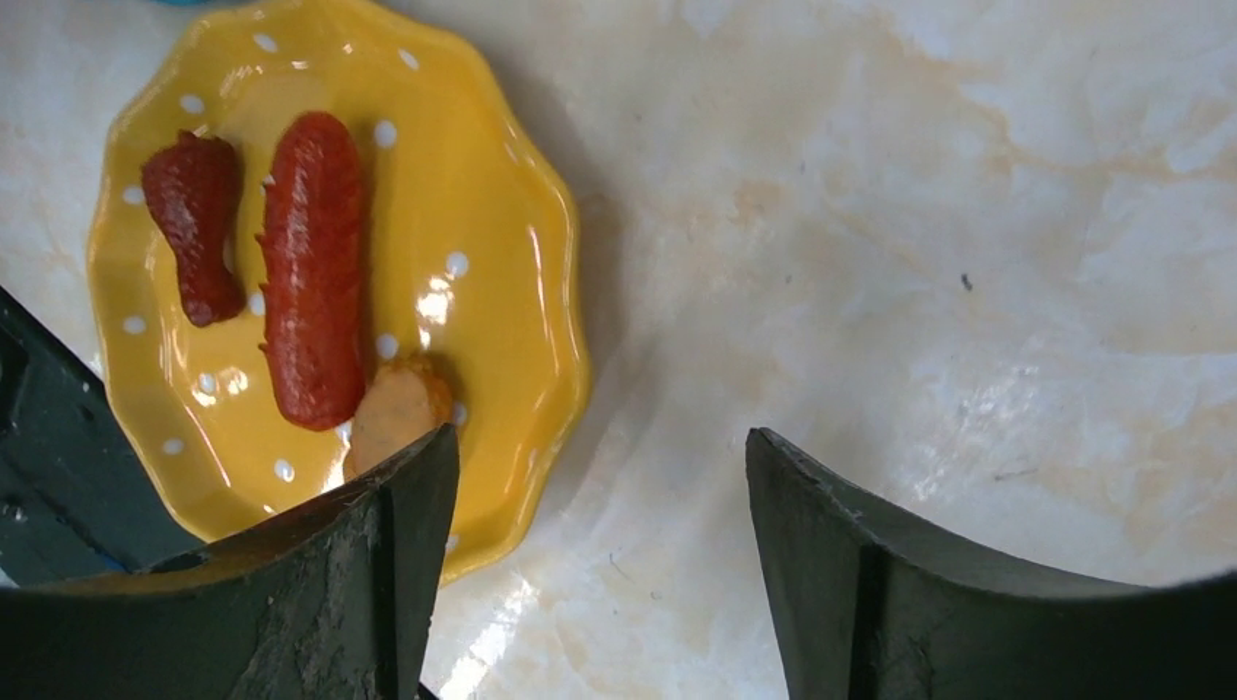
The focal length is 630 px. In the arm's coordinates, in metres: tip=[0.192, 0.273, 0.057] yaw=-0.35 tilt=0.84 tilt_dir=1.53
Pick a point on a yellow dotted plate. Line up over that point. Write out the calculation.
Yellow dotted plate: pixel (276, 59)
Where the gripper would land: (652, 410)
Offset right in the image ≈ -0.121 m
Offset up in the image ≈ 0.111 m
Image right, in the arm's axes = (cos(yaw), sin(yaw)) = (cos(-0.35), sin(-0.35)) = (0.939, -0.343)
Image up, in the arm's axes = (-sin(yaw), cos(yaw)) = (0.343, 0.939)
Move = offset right * image right + offset up * image up = -0.121 * (0.939, -0.343) + 0.111 * (0.343, 0.939) = (-0.076, 0.146) m
Target = tip + move = (0.192, 0.273) + (-0.076, 0.146) = (0.116, 0.419) m
Length of the move = sqrt((-0.076)^2 + 0.146^2) = 0.165 m
Lined up before the move (within 0.02 m)? 0.165 >= 0.02, so no
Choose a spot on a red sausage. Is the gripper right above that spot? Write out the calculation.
Red sausage: pixel (315, 193)
Where the gripper would land: (652, 410)
Offset right in the image ≈ -0.090 m
Offset up in the image ≈ 0.064 m
Image right, in the arm's axes = (cos(yaw), sin(yaw)) = (cos(-0.35), sin(-0.35)) = (0.939, -0.343)
Image up, in the arm's axes = (-sin(yaw), cos(yaw)) = (0.343, 0.939)
Move = offset right * image right + offset up * image up = -0.090 * (0.939, -0.343) + 0.064 * (0.343, 0.939) = (-0.063, 0.091) m
Target = tip + move = (0.192, 0.273) + (-0.063, 0.091) = (0.129, 0.364) m
Length of the move = sqrt((-0.063)^2 + 0.091^2) = 0.111 m
Lined up (within 0.02 m)? 0.111 >= 0.02, so no
